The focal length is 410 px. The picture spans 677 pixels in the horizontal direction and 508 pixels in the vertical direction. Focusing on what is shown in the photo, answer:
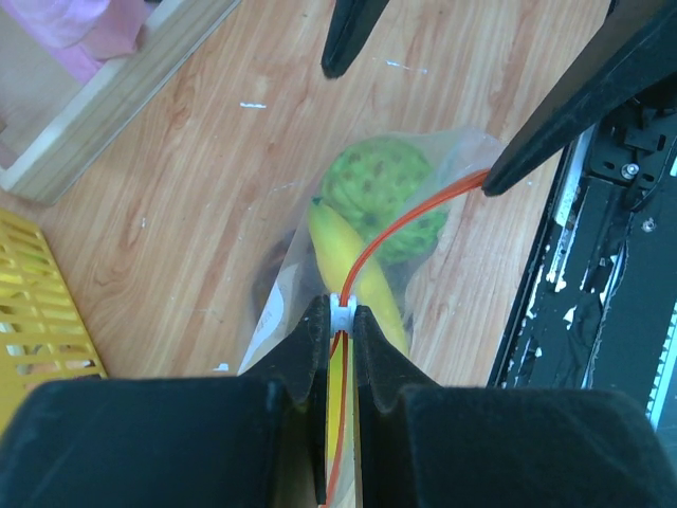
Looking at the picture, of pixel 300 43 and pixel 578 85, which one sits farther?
pixel 300 43

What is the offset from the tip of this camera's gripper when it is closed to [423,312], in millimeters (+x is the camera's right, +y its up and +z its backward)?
(71, -31, -220)

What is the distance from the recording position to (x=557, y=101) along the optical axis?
0.342 feet

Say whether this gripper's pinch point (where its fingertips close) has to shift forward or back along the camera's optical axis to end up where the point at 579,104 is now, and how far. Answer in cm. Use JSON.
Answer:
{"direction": "back", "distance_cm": 5.4}

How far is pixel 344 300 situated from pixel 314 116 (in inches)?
12.02

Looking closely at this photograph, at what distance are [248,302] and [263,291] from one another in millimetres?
18

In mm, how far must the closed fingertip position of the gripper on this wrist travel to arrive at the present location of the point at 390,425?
113

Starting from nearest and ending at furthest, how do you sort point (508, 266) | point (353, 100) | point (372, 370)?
point (372, 370) → point (508, 266) → point (353, 100)

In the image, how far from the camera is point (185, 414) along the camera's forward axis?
0.03 meters

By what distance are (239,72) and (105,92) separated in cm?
12.4

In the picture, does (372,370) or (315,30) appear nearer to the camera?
(372,370)

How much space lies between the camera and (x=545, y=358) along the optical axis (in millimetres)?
357

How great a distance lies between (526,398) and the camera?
33 mm

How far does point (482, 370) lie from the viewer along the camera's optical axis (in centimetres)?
36.0

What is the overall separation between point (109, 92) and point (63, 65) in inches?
4.00

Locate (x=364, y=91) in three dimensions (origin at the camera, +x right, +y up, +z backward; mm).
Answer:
(19, 161, -401)

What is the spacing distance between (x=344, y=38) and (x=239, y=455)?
10.9 centimetres

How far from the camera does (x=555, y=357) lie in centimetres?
35.6

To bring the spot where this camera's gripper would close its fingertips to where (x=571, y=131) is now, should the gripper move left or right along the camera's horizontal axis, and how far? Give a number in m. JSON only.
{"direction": "right", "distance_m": 0.056}

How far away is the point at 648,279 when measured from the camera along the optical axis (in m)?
0.36

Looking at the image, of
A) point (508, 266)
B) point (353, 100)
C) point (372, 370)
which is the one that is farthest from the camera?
point (353, 100)

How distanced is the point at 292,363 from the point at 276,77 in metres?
0.38

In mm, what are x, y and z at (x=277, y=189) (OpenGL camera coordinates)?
(-64, 64, -394)

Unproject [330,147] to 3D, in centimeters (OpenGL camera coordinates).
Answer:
(-1.4, 10.5, -39.6)

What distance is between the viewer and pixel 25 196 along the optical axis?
1.231 ft

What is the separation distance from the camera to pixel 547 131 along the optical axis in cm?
10.3
